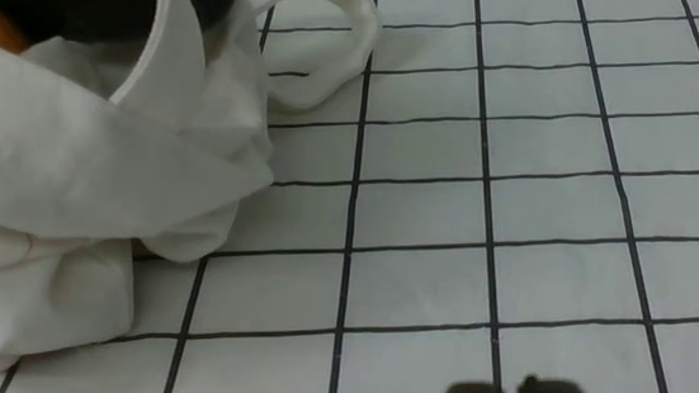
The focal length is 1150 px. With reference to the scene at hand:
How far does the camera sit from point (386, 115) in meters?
0.479

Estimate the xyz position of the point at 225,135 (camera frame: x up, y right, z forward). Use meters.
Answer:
(0.019, -0.038, 0.358)

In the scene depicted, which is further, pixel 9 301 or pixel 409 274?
pixel 409 274

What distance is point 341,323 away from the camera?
376mm

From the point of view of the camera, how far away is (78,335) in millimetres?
354

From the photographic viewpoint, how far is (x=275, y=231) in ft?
1.367

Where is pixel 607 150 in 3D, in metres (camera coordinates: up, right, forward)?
(0.019, 0.103, 0.454)

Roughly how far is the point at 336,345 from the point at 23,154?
0.117 m

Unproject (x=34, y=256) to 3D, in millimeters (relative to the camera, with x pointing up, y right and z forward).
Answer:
(-16, -86, 328)

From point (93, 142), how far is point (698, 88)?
284 millimetres

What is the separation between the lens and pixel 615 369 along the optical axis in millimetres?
355

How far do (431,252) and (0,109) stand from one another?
0.160 meters

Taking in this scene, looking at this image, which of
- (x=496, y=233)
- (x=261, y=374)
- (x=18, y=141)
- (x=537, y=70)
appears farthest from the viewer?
(x=537, y=70)

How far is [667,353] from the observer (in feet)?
1.176

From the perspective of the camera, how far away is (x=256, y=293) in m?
0.390

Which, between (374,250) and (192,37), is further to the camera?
(374,250)

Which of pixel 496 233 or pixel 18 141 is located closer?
pixel 18 141

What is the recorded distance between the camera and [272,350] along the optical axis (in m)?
0.367

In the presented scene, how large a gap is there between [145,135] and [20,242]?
0.144ft

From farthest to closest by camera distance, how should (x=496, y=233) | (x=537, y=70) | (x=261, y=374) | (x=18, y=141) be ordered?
(x=537, y=70), (x=496, y=233), (x=261, y=374), (x=18, y=141)

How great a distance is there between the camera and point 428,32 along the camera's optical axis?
538mm

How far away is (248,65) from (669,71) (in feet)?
0.693

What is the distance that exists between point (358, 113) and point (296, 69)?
46 mm
